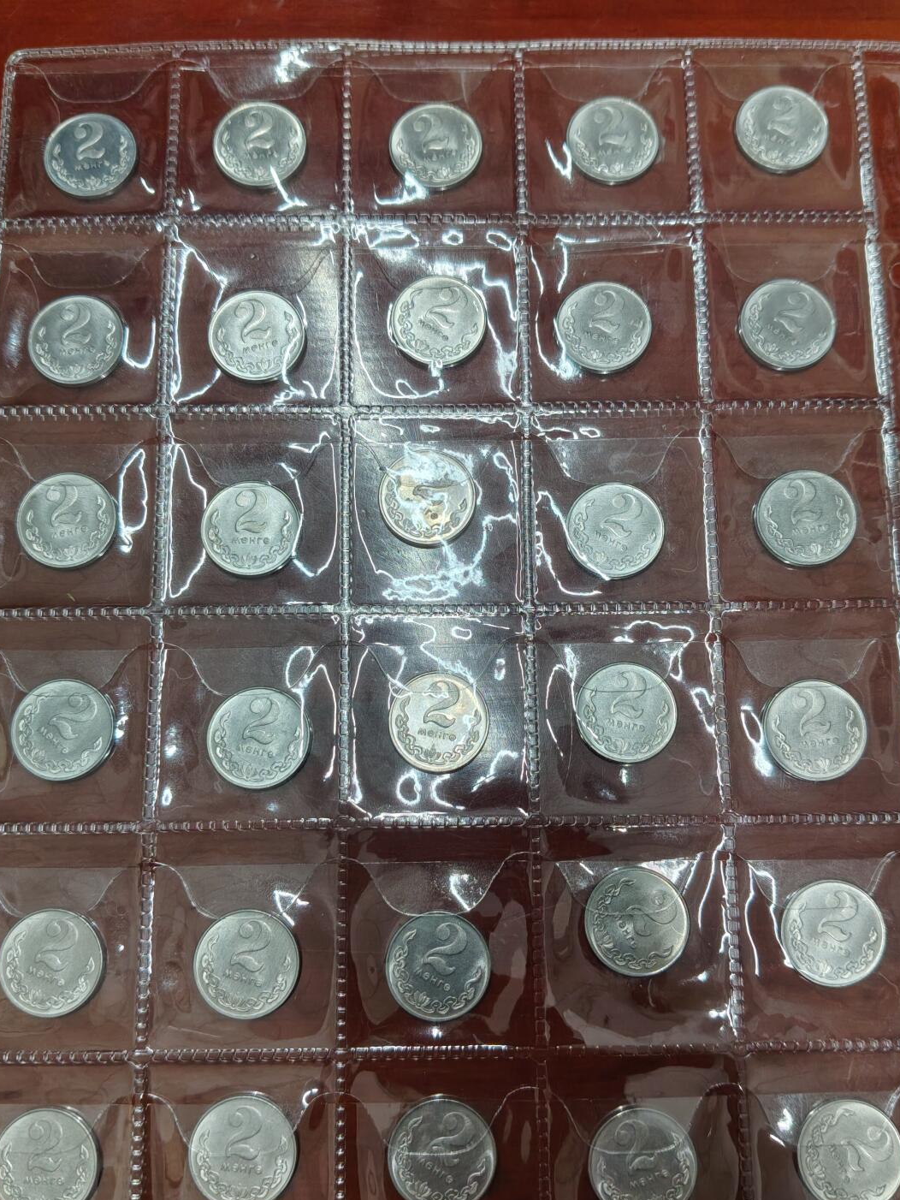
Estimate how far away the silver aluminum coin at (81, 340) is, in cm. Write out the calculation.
Opposite edges: (27, 340), (124, 340)
Real size ≈ 2.0 cm
Apparent size = 124 - 27 = 97 px
Focal length ≈ 1160 px
Distance from the camera = focal length × real size / apparent size = 1160 × 2.0 / 97 = 23.9 cm
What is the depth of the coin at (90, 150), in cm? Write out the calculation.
Opposite edges: (43, 156), (137, 156)
Real size ≈ 2.0 cm
Apparent size = 137 - 43 = 94 px
Distance from the camera = focal length × real size / apparent size = 1160 × 2.0 / 94 = 24.7 cm
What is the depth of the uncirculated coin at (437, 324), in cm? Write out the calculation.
Opposite edges: (387, 324), (486, 324)
Real size ≈ 2.1 cm
Apparent size = 486 - 387 = 99 px
Distance from the camera = focal length × real size / apparent size = 1160 × 2.1 / 99 = 24.6 cm
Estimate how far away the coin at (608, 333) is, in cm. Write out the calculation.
Opposite edges: (555, 326), (651, 326)
Real size ≈ 2.0 cm
Apparent size = 651 - 555 = 96 px
Distance from the camera = focal length × real size / apparent size = 1160 × 2.0 / 96 = 24.2 cm
